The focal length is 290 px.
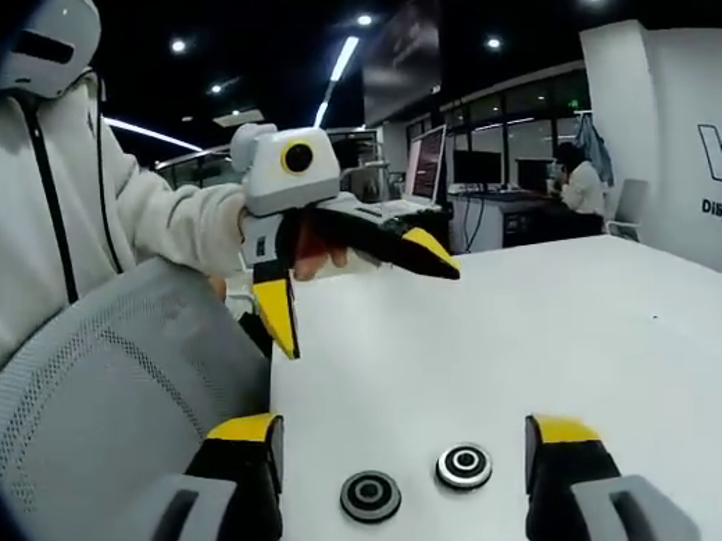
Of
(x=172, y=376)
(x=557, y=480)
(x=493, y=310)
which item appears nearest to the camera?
(x=557, y=480)

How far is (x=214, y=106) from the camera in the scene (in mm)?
3632

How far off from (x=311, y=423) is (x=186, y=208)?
0.840 feet

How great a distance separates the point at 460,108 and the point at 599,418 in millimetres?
5009

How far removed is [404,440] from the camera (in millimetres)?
224

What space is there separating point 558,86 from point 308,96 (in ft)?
11.639

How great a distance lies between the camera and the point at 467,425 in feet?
0.746

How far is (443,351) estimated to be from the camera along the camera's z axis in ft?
1.138

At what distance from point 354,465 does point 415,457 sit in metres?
0.051

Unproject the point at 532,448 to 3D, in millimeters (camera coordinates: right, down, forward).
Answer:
(81, 88, 106)

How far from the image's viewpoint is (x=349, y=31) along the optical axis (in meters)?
2.299

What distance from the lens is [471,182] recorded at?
2502 mm

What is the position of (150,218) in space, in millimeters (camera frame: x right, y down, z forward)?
(-247, -62, 276)

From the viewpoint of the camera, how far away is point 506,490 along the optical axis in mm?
153

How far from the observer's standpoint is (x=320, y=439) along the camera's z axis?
0.237 meters

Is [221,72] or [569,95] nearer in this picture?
[569,95]

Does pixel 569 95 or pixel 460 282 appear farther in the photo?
pixel 569 95

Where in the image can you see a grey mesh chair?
(104,384)
